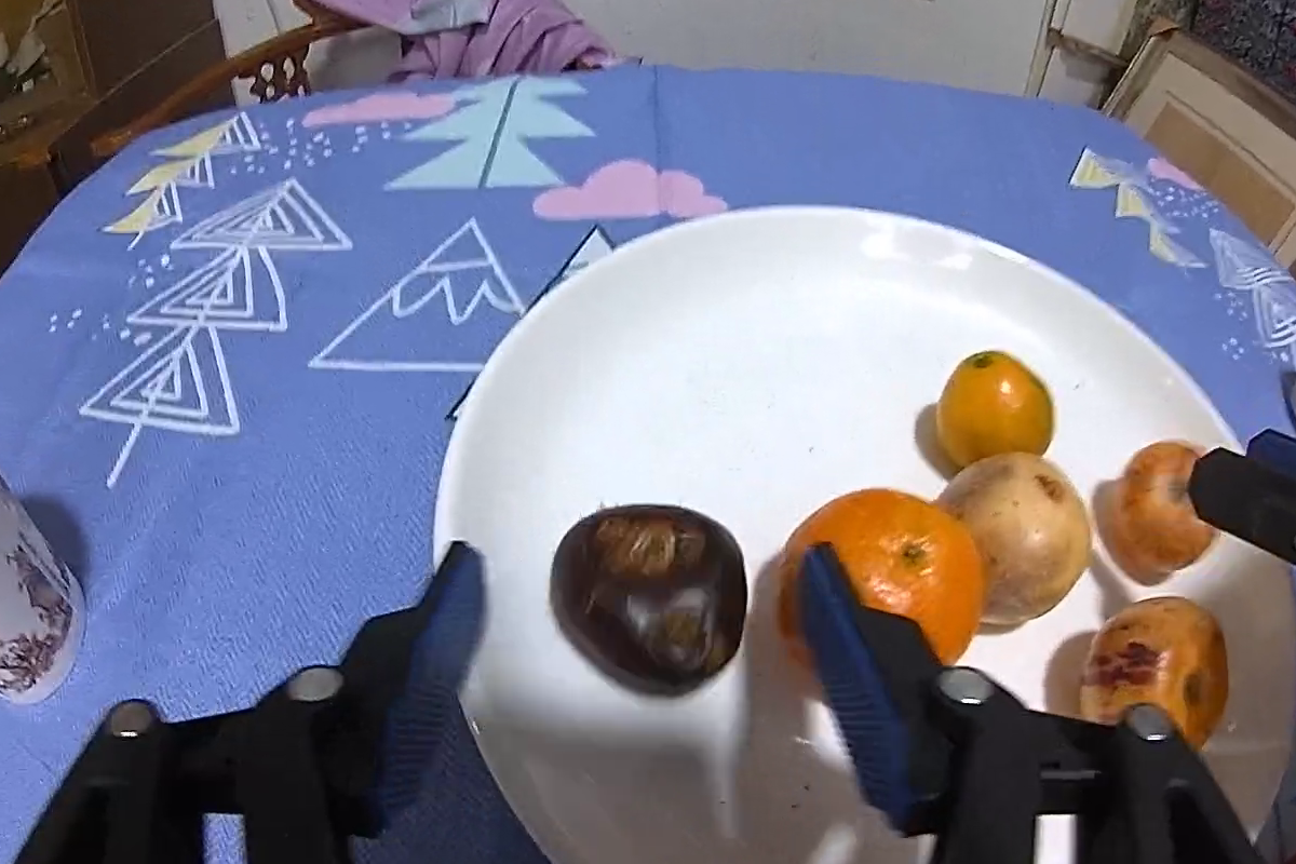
If the orange near column 994, row 408 were moved to the other side of the dark brown fruit near column 646, row 579, which way would it travel in the picture, left or right? Answer: Left
If rows were numbered upward starting from the bottom edge, which of the orange near column 994, row 408 or the dark brown fruit near column 646, row 579 would be in a higher-numbered row? Answer: The orange
Cutting away the image from the bottom up, is the orange near column 994, row 408 gone before the dark brown fruit near column 646, row 579? Answer: No
